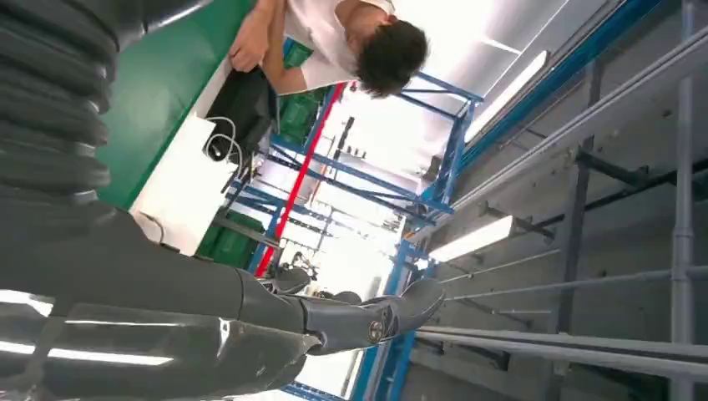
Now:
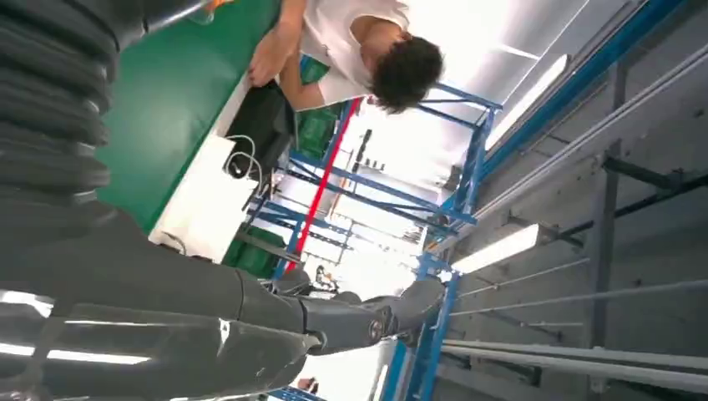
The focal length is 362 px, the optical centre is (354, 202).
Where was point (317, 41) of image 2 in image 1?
[301, 23]
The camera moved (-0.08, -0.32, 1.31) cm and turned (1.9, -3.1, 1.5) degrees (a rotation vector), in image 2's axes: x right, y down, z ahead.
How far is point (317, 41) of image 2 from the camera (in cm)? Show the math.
Same point in image 1: (301, 23)
Lens distortion: small
Without the rotation = (301, 23) rotated by (-1.9, 3.1, -1.5) degrees = (317, 40)
Parallax in y = 40 - 41 = -1 px, too small to triangulate
Depth by eye ≈ 124.5 cm
